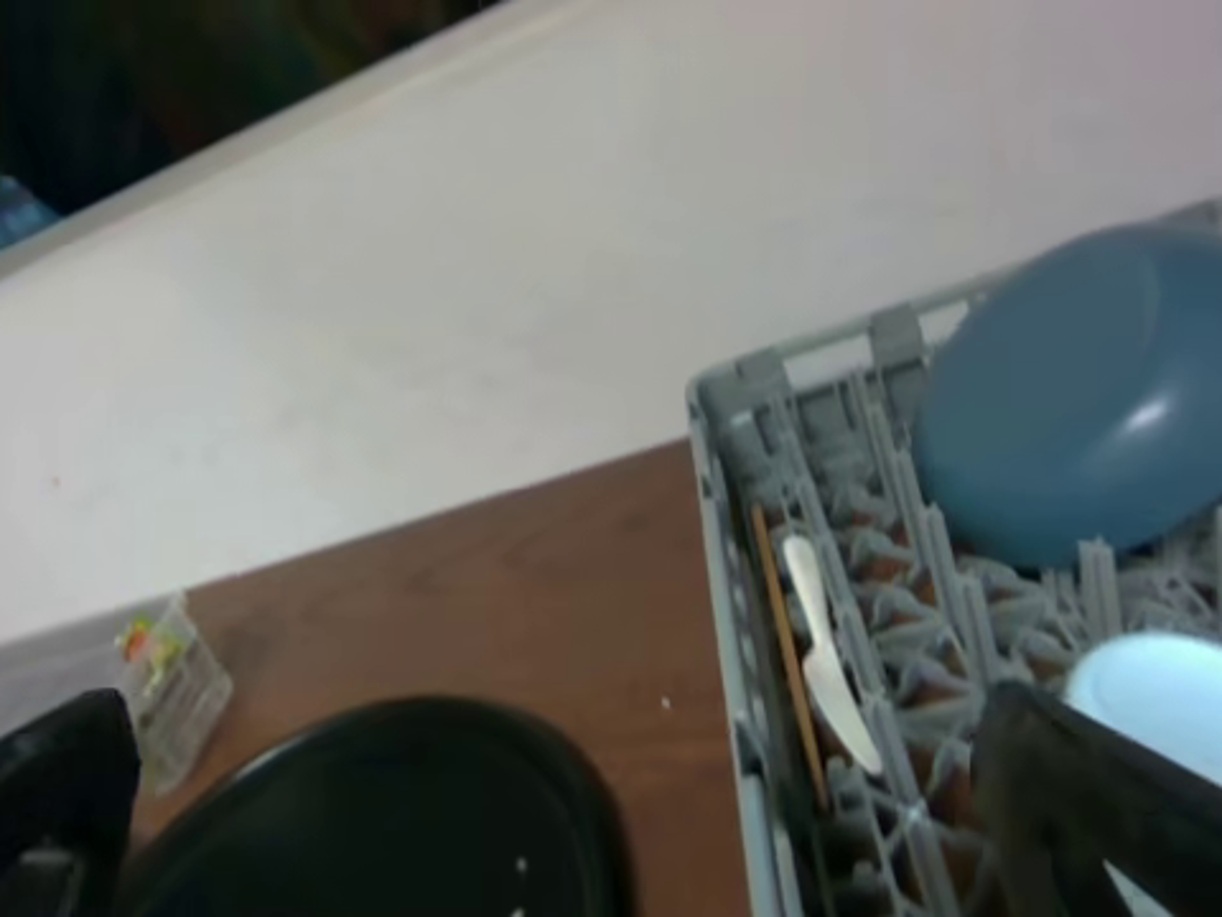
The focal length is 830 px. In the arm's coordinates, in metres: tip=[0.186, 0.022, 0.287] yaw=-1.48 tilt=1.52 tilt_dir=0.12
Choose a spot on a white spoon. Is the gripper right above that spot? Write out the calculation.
White spoon: at (826, 676)
Going straight down, the gripper lands: below the image
Offset right in the image ≈ 0.032 m
Offset up in the image ≈ 0.258 m
Image right, in the arm's axes = (cos(yaw), sin(yaw)) = (cos(-1.48), sin(-1.48)) = (0.091, -0.996)
Image up, in the arm's axes = (-sin(yaw), cos(yaw)) = (0.996, 0.091)
Move = offset right * image right + offset up * image up = 0.032 * (0.091, -0.996) + 0.258 * (0.996, 0.091) = (0.260, -0.008) m
Target = tip + move = (0.186, 0.022) + (0.260, -0.008) = (0.446, 0.014) m
Distance to move = sqrt(0.260^2 + (-0.008)^2) = 0.260 m
Lined up (within 0.02 m)? 0.260 >= 0.02, so no
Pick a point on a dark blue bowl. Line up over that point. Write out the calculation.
Dark blue bowl: at (1118, 373)
Going straight down, the gripper lands: below the image
Offset right in the image ≈ 0.203 m
Offset up in the image ≈ 0.281 m
Image right, in the arm's axes = (cos(yaw), sin(yaw)) = (cos(-1.48), sin(-1.48)) = (0.091, -0.996)
Image up, in the arm's axes = (-sin(yaw), cos(yaw)) = (0.996, 0.091)
Move = offset right * image right + offset up * image up = 0.203 * (0.091, -0.996) + 0.281 * (0.996, 0.091) = (0.298, -0.177) m
Target = tip + move = (0.186, 0.022) + (0.298, -0.177) = (0.484, -0.155) m
Distance to move = sqrt(0.298^2 + (-0.177)^2) = 0.347 m
Lined up already (within 0.02 m)? 0.347 >= 0.02, so no
